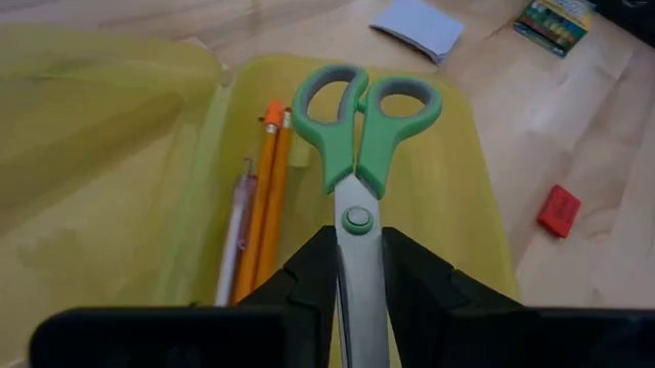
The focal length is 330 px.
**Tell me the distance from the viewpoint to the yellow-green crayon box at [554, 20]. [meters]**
0.375 meters

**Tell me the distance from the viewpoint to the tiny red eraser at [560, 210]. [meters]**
0.240 meters

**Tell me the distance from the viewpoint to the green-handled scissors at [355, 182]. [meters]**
0.114 meters

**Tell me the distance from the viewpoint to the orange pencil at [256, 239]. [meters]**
0.170 meters

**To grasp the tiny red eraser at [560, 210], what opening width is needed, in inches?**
0.9 inches

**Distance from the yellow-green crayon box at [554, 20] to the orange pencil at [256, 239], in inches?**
16.5 inches

